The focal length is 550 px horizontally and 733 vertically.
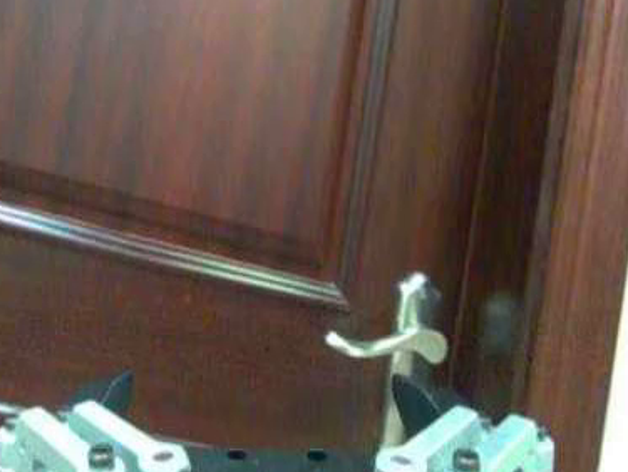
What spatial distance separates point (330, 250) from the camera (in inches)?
22.40

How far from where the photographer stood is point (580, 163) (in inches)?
19.94

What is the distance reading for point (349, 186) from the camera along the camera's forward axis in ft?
1.88

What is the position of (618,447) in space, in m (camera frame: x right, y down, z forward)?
(0.271, 0.142, 0.545)

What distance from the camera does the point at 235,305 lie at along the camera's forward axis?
0.54m

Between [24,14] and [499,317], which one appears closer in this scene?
[24,14]

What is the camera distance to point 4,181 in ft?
1.56

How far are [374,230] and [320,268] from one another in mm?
63

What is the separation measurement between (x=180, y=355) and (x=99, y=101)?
0.657ft

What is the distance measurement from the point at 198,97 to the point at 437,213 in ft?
0.86

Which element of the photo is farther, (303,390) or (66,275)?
(303,390)

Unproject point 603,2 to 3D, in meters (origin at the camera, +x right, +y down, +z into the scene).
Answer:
(0.248, -0.153, 0.509)

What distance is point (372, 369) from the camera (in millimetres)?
582

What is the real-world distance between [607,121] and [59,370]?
0.52 meters

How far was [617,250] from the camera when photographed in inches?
19.96

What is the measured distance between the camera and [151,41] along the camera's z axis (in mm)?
513

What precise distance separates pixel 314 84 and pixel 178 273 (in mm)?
197

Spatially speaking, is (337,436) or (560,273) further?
(337,436)

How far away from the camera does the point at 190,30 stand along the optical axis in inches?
20.59

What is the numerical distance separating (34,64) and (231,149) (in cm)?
19.7

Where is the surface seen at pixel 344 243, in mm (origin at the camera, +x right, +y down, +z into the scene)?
(28, 4, 572)
